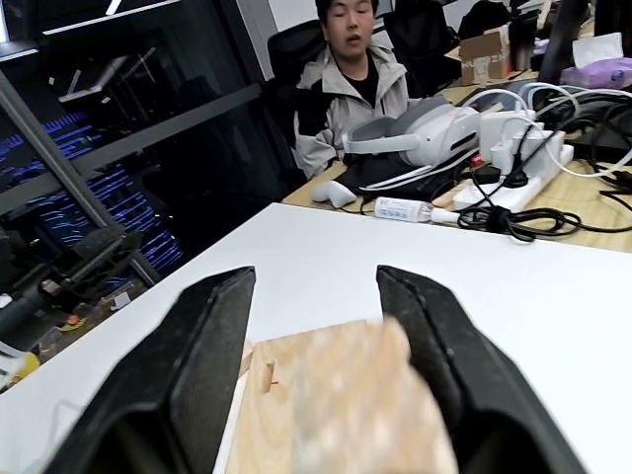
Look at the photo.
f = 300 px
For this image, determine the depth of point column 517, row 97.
49.4 cm
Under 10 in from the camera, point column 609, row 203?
no
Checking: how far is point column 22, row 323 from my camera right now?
24.5 cm
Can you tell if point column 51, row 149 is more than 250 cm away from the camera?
no
